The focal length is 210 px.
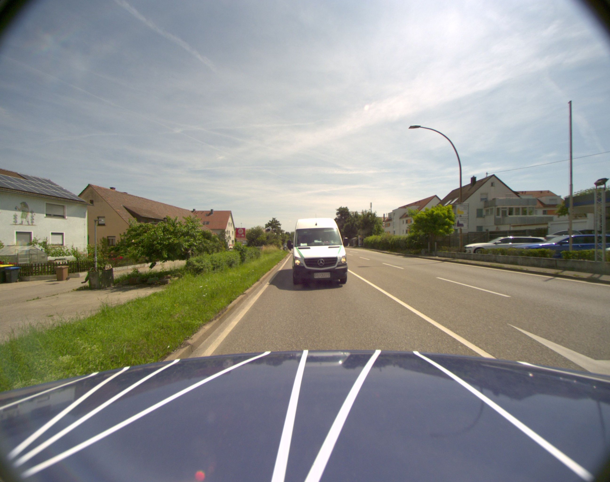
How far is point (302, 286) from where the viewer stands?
8048 millimetres

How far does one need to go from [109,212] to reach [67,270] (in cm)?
2023

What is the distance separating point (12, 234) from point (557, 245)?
126 ft

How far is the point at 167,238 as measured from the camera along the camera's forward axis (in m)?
10.9

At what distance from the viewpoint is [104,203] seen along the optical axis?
29.6 m

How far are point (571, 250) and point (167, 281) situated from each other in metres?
18.7

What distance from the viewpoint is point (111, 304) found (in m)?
8.03

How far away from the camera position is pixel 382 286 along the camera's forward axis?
7685mm

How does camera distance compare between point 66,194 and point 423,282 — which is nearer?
point 423,282

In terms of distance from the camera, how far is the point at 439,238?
65.7ft

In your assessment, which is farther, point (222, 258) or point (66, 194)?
point (66, 194)

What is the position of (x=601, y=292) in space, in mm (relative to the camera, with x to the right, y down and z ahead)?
(8483, 1409, 6144)

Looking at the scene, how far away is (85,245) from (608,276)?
3869cm

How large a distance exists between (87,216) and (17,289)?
50.6ft

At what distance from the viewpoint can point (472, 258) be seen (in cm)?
1381

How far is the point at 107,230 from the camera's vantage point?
29691 millimetres

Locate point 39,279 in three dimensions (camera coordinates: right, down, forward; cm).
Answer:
(-1710, 231, 1374)

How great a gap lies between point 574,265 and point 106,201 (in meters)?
43.9

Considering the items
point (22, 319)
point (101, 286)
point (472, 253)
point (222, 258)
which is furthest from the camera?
point (472, 253)

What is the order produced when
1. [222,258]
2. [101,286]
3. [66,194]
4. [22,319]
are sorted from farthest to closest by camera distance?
[66,194], [222,258], [101,286], [22,319]

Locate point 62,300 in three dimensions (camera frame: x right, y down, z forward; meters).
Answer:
(-10.23, 2.41, 9.00)

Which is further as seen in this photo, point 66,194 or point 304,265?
point 66,194

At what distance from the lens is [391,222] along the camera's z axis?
7225cm
